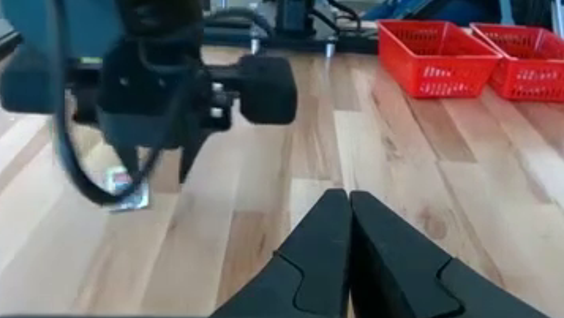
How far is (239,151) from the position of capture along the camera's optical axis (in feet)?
1.548

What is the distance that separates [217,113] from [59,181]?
16.3cm

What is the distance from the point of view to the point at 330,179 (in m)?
0.436

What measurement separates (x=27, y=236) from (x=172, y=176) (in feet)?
0.380

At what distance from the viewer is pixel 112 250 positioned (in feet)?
1.147

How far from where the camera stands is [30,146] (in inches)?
18.27

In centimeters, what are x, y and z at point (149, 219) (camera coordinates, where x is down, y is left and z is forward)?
(4.3, 9.6, 38.0)

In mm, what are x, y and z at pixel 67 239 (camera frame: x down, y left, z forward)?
(54, 146, 358)

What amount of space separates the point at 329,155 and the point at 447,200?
11.5 cm

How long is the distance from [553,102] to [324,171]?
34.4 cm

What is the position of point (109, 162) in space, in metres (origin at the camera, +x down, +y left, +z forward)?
(0.002, 0.146, 0.445)

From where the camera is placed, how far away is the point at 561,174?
45.4 centimetres

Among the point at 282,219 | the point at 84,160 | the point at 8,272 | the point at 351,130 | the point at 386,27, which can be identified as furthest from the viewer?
the point at 386,27

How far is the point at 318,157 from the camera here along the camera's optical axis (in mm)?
469

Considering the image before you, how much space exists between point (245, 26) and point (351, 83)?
8.63 inches

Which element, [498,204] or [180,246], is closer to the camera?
[180,246]

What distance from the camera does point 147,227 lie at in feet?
1.222

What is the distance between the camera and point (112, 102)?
0.888 ft

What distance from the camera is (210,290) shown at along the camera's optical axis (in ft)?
1.050

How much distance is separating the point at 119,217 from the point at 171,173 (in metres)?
0.067

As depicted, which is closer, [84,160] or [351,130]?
[84,160]

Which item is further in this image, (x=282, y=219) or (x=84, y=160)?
(x=84, y=160)

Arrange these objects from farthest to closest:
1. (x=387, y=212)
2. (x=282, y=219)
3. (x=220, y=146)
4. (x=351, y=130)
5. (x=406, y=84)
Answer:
1. (x=406, y=84)
2. (x=351, y=130)
3. (x=220, y=146)
4. (x=282, y=219)
5. (x=387, y=212)
